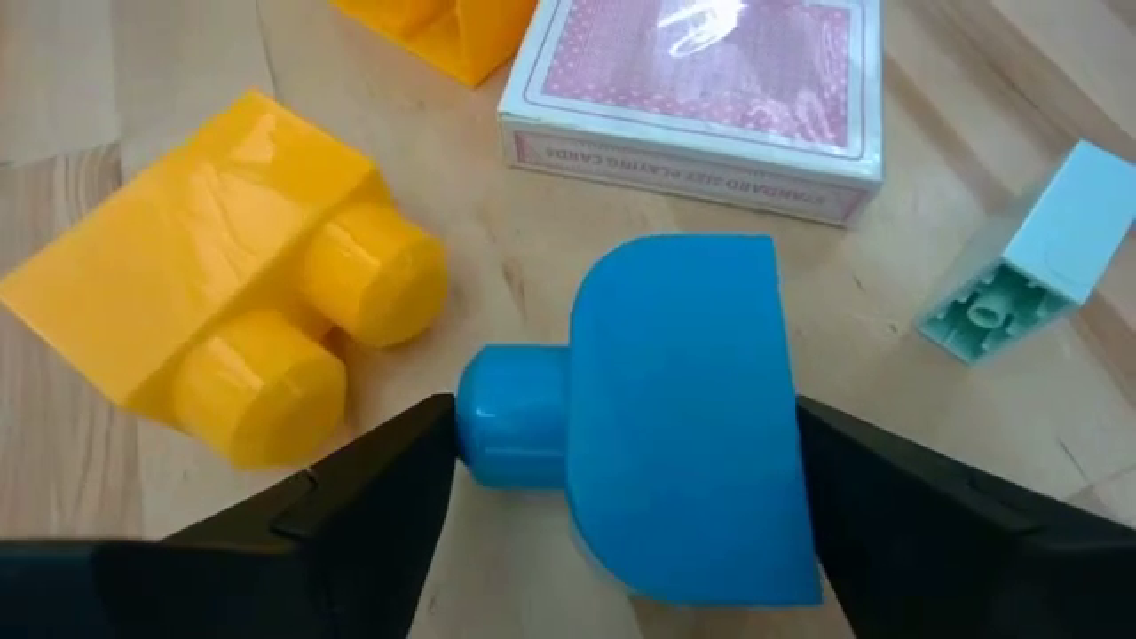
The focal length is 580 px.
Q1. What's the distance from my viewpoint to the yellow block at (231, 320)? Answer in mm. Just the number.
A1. 105

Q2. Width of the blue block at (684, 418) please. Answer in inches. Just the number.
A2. 2

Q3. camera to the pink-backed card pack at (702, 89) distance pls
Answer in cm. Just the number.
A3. 14

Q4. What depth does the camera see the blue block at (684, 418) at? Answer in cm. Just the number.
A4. 9

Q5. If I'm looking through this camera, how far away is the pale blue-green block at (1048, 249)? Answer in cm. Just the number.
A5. 11

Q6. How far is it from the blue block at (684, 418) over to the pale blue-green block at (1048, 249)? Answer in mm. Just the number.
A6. 79

